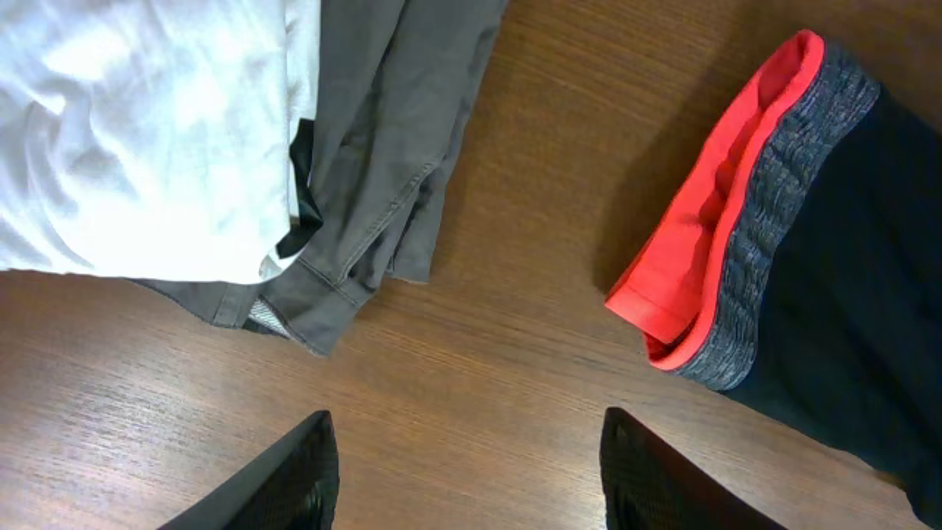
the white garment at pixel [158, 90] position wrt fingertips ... Left 13.4 cm, up 5.0 cm, forward 14.4 cm.
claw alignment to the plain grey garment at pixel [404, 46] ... Left 3.5 cm, up 6.6 cm.
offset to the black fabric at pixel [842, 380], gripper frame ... Right 21.9 cm, down 11.2 cm, forward 15.1 cm.
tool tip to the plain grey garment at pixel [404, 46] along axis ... 19.7 cm.
